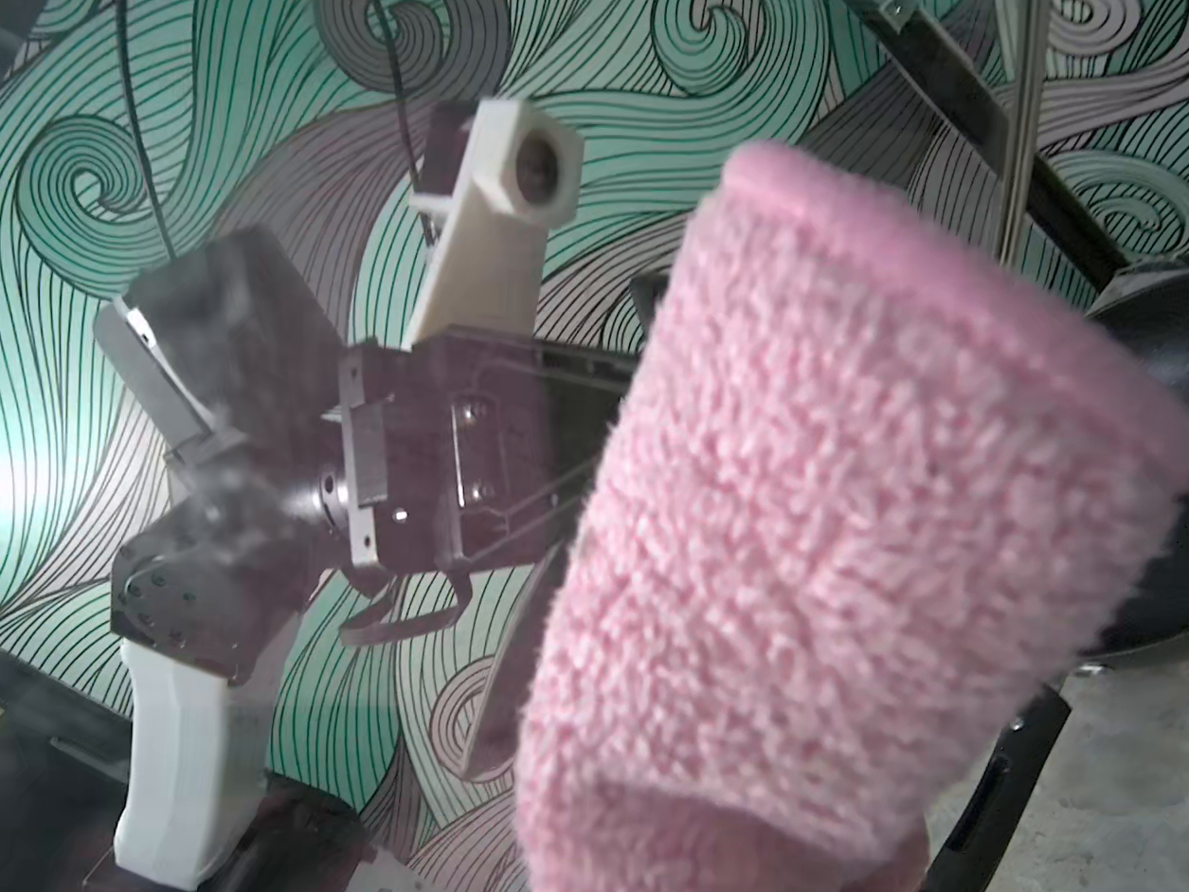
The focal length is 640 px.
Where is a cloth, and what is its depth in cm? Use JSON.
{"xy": [842, 530], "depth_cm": 5.2}
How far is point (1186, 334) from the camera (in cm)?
49.5
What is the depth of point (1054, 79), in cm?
59.1
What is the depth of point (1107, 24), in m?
0.516
